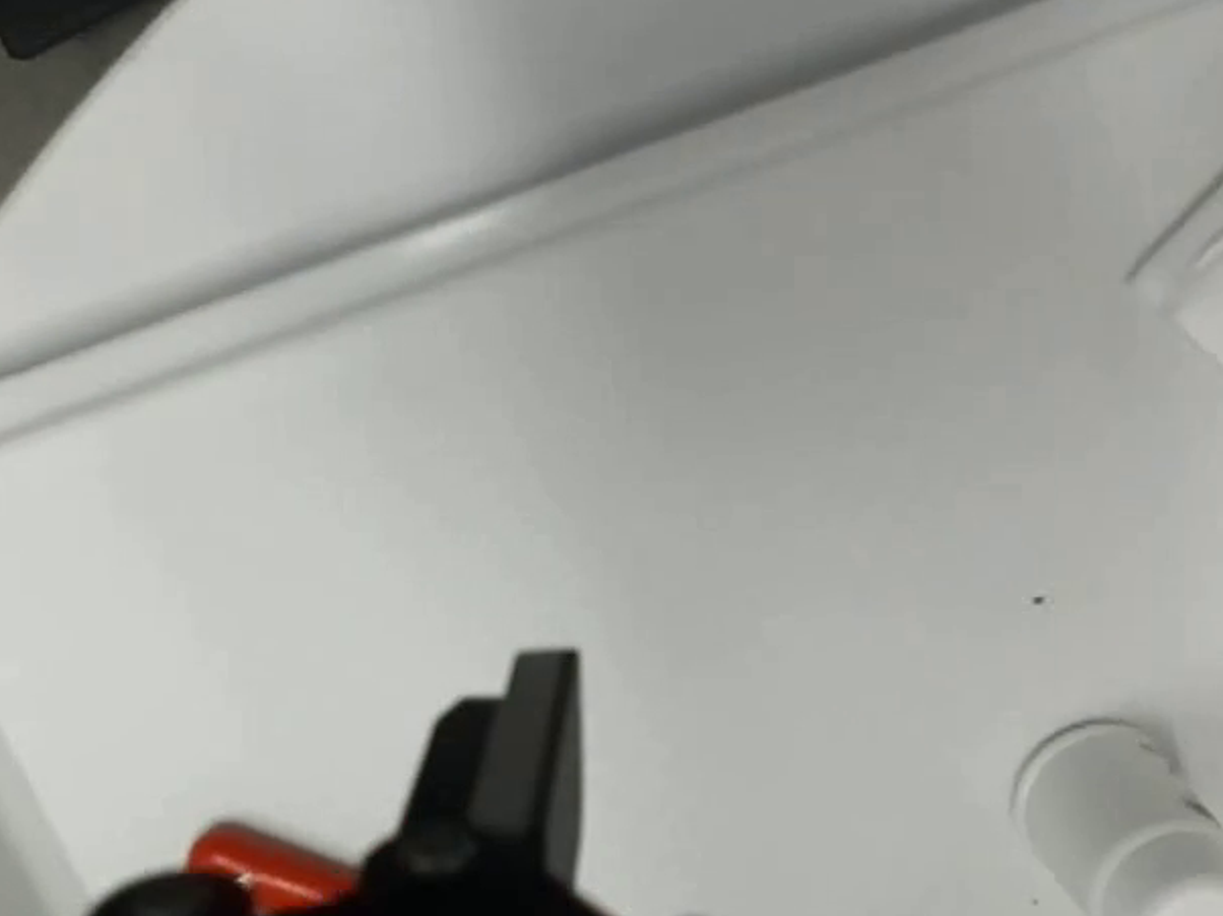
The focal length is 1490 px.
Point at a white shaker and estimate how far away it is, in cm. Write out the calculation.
Location: (1134, 849)
Edge pixels: (1072, 901), (1199, 805)
Size in the image = √((1199 − 1072)² + (901 − 805)²) = 159 px
True size ≈ 3.9 cm
Distance = focal length × true size ÷ size in the image = 1490 × 3.9 ÷ 159 = 36.5 cm
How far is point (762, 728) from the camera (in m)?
0.42
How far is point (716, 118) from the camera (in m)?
0.35
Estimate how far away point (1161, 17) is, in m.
0.37
